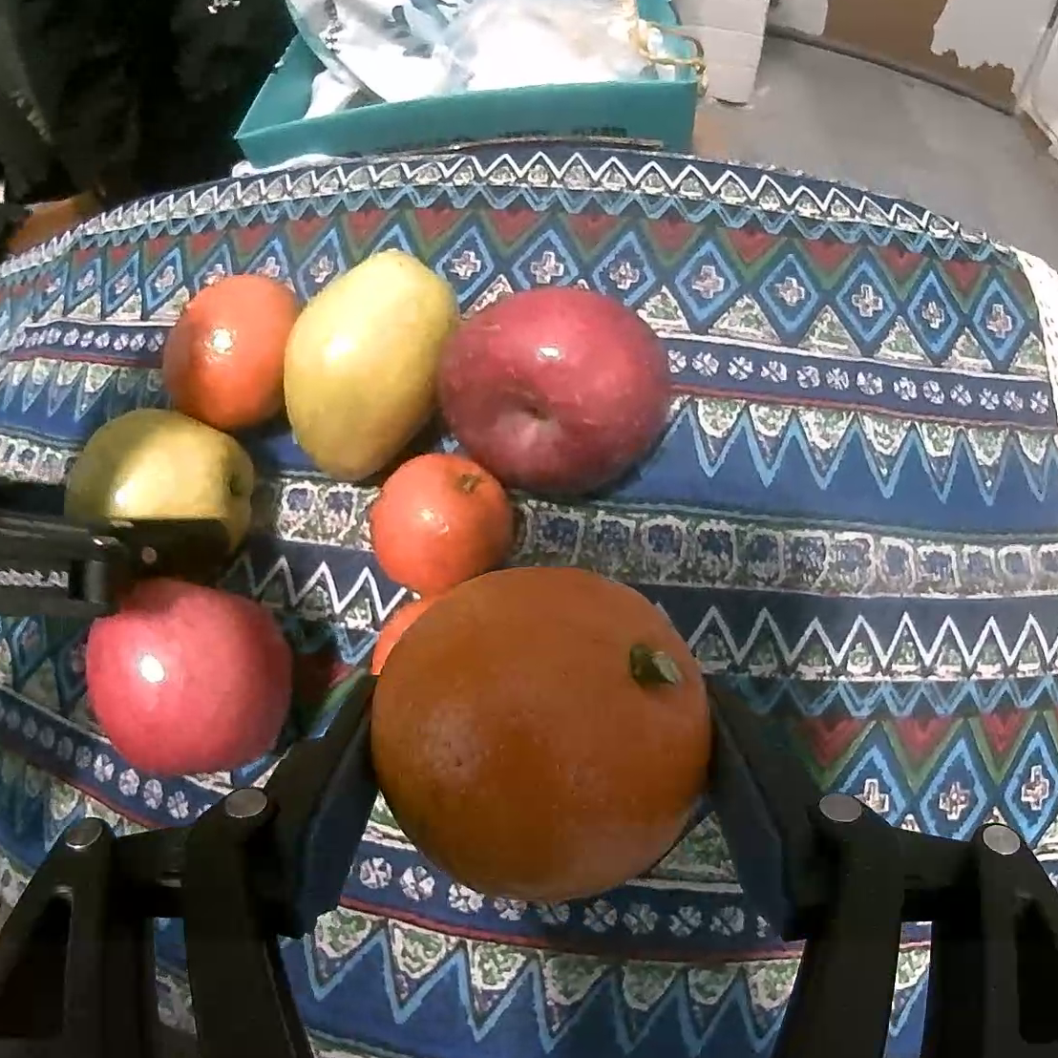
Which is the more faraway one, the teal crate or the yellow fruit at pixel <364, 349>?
teal crate
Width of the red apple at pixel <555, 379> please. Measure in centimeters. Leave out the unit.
6.9
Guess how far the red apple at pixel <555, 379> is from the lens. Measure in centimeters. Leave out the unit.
16.3
